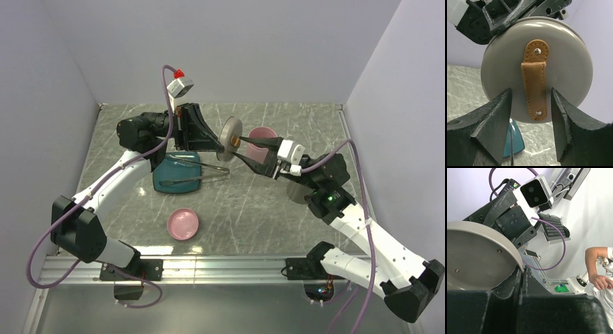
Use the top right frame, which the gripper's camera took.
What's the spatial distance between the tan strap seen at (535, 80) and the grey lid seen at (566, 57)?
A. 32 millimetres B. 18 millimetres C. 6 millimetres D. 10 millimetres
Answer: A
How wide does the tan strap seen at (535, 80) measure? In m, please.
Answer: 0.019 metres
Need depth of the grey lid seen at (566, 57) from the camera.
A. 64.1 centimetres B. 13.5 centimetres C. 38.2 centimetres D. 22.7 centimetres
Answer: B
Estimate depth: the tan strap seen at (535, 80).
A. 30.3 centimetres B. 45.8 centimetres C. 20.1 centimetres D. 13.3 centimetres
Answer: D
